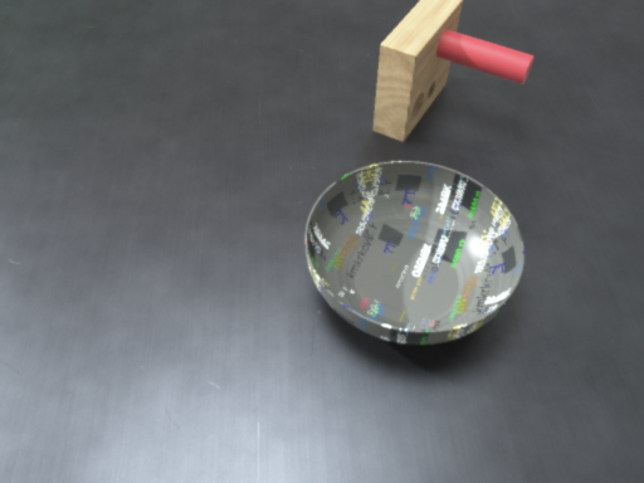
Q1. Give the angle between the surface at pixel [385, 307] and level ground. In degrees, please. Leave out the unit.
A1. 0

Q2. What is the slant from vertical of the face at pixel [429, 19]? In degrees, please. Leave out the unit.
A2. 90

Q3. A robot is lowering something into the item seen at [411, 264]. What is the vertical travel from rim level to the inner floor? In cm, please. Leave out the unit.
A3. 4.0

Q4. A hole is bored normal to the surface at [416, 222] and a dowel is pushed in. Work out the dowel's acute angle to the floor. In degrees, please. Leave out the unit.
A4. 57

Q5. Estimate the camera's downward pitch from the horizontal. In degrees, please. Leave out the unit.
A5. 52

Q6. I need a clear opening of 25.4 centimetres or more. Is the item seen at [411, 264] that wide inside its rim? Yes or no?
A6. No

